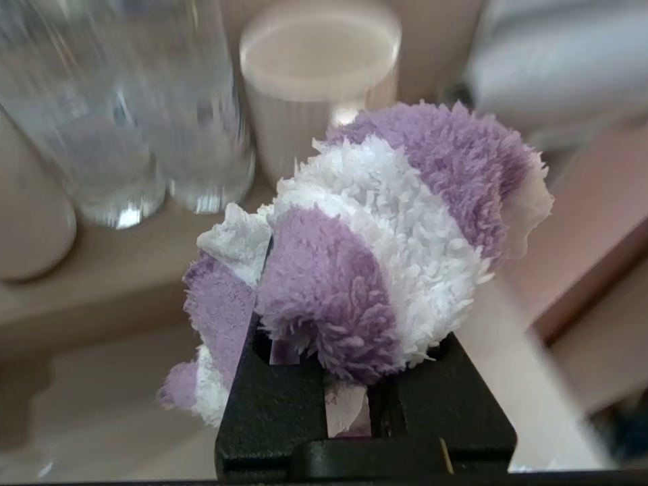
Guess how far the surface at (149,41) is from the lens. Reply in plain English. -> It's roughly 21 centimetres from the lens.
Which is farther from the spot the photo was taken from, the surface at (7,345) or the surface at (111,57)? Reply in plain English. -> The surface at (7,345), it's more distant.
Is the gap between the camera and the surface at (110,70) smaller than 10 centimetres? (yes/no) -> No.
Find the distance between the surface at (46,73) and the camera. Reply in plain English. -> Depth: 21 centimetres.
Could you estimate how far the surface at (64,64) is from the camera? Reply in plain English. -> I'd estimate 21 centimetres.
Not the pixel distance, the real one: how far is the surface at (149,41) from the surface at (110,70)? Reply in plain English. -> Estimated: 3 centimetres.
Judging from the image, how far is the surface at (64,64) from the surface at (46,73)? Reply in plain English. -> It's about 1 centimetre.
